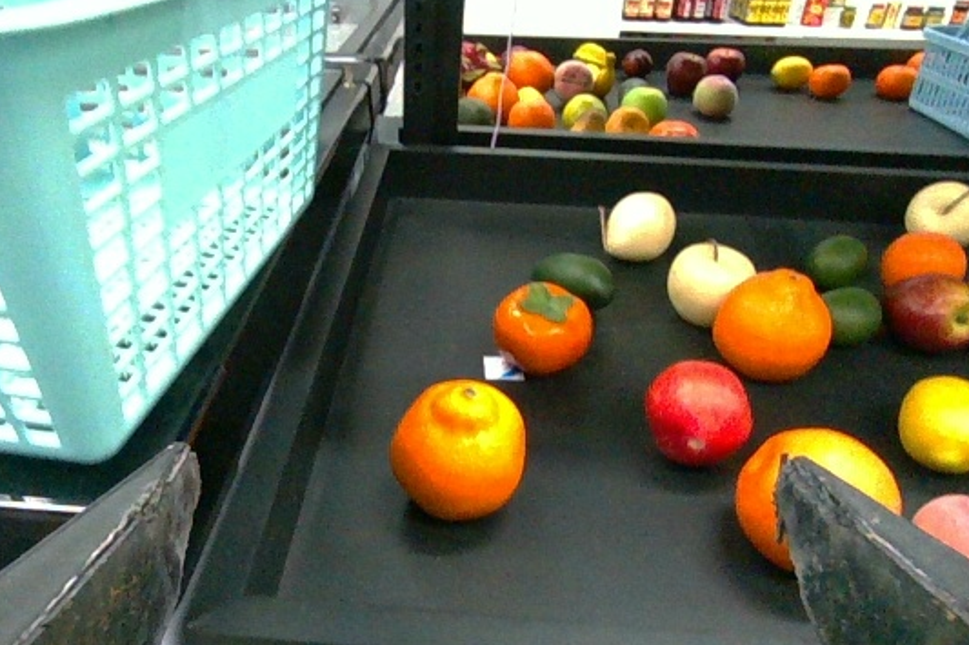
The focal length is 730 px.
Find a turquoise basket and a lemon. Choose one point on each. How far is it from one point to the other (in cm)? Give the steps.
Turquoise basket: pixel (60, 171), depth ≈ 23.8 cm
Lemon: pixel (948, 420), depth ≈ 55.7 cm
Gap in the image plane ≈ 54.2 cm
Depth gap = 55.7 - 23.8 = 31.9 cm
Distance = √(gap in the image plane² + depth gap²) = √(54.2² + 31.9²) = 62.9 cm
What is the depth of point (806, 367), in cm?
66.3
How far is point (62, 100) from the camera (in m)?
0.231
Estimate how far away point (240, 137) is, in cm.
40.2
